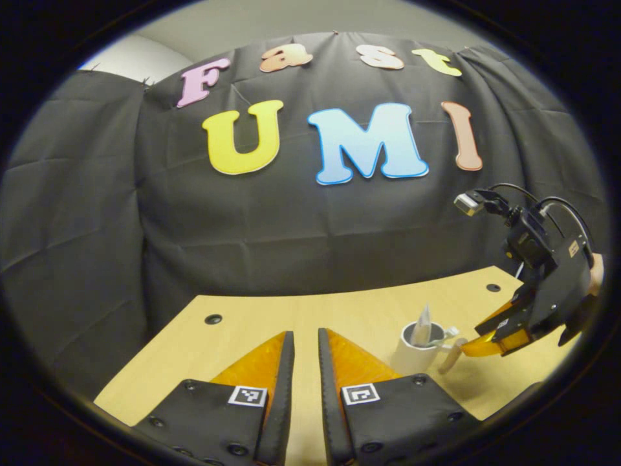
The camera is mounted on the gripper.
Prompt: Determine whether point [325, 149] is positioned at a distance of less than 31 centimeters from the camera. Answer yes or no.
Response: no

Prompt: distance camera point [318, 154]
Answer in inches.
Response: Point [318, 154] sits 26.6 inches from the camera.

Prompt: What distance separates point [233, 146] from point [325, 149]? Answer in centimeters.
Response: A straight line from point [233, 146] to point [325, 149] would be 33.9 centimeters long.

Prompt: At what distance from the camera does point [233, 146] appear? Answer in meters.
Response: In camera coordinates, point [233, 146] has a depth of 0.675 meters.

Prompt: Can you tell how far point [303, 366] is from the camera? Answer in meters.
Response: In camera coordinates, point [303, 366] has a depth of 0.356 meters.

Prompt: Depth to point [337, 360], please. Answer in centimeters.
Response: Seen from the camera, point [337, 360] lies at a depth of 9.2 centimeters.

